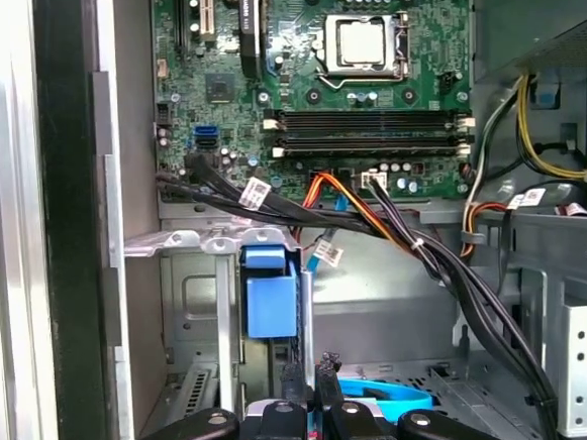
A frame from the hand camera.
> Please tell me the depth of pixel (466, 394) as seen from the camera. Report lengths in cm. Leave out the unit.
30.9
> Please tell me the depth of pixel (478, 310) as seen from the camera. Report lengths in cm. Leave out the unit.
22.9
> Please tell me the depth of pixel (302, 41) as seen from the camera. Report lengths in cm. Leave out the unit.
30.8
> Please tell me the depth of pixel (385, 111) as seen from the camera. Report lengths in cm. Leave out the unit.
31.0
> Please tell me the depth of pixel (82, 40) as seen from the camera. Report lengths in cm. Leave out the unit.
14.5
